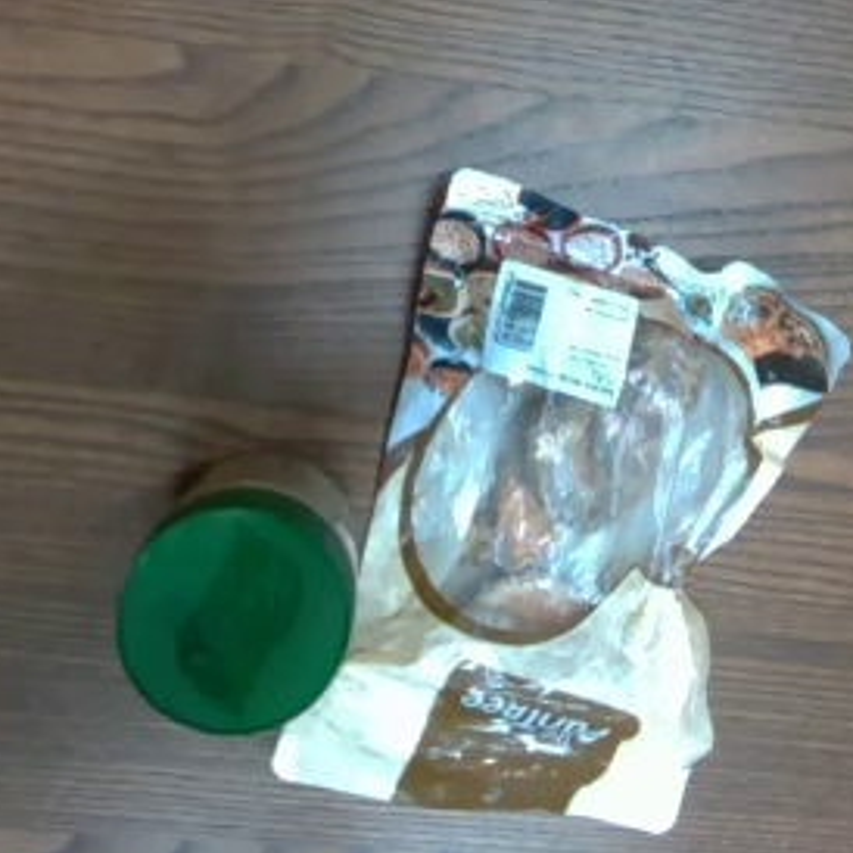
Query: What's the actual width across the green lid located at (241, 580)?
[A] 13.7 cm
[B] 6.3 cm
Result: [B] 6.3 cm
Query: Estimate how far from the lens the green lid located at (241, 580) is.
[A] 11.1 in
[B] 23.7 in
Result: [A] 11.1 in
